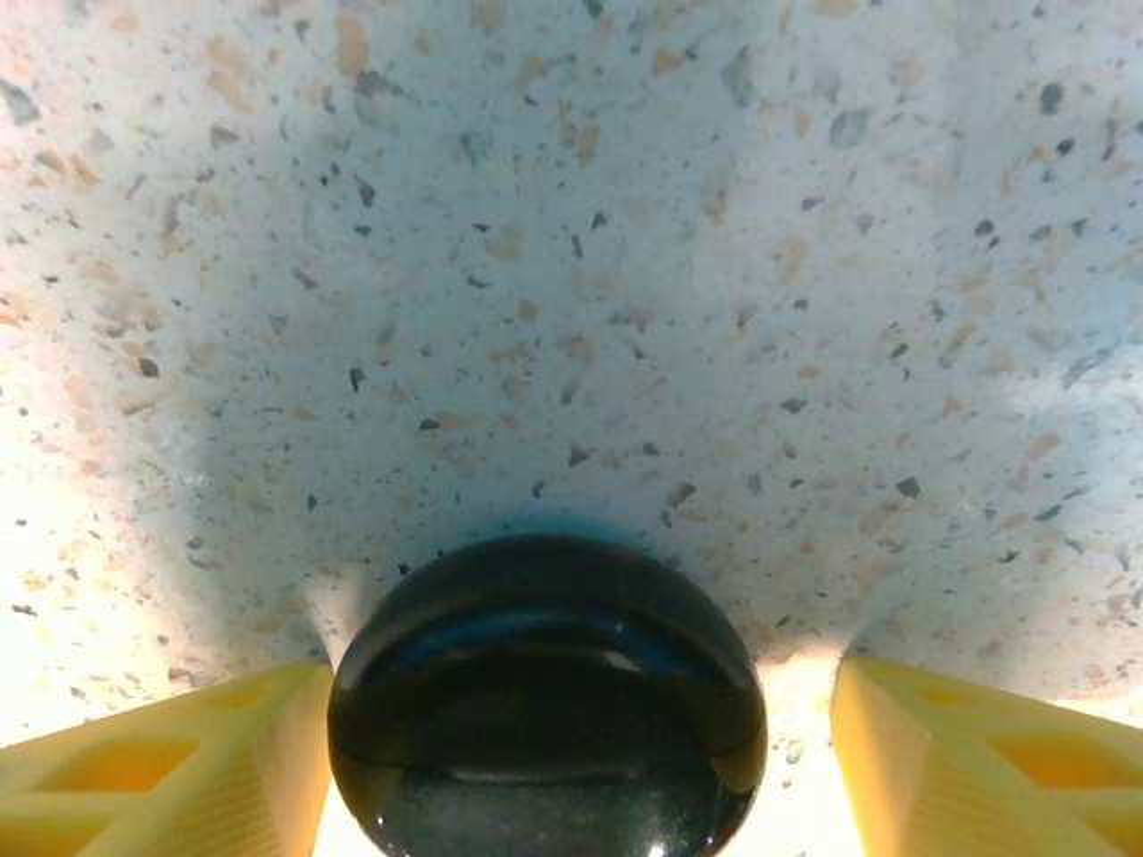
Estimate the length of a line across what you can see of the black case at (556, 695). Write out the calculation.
Actual span ≈ 4.8 cm
Opposite edges: (331, 695), (761, 695)
Span in pixels = 761 - 331 = 430 px
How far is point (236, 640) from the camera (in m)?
0.090
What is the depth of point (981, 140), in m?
0.063
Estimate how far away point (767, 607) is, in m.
0.087
